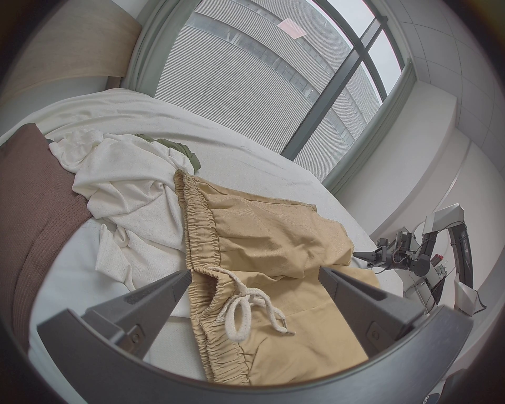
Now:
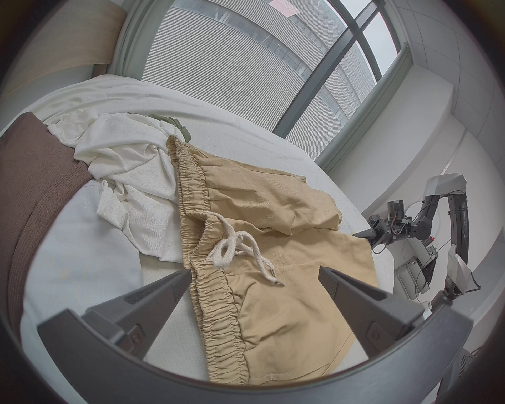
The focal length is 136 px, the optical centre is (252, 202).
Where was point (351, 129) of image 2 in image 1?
[358, 150]
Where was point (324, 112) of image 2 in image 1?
[331, 134]
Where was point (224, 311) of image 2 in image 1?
[235, 371]
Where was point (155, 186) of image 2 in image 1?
[160, 233]
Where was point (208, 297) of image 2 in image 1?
[219, 360]
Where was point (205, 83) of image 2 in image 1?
[216, 104]
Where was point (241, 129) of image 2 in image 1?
[251, 153]
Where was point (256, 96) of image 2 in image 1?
[266, 118]
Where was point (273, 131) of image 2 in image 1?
[281, 153]
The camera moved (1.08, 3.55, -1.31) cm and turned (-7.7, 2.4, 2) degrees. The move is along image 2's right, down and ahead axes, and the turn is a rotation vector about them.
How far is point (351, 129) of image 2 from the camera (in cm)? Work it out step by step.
Match in image 1: (358, 150)
Lens distortion: too large to triangulate
Depth ≈ 136.0 cm
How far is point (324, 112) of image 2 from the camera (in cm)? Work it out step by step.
Match in image 1: (331, 134)
Lens distortion: too large to triangulate
Depth ≈ 122.8 cm
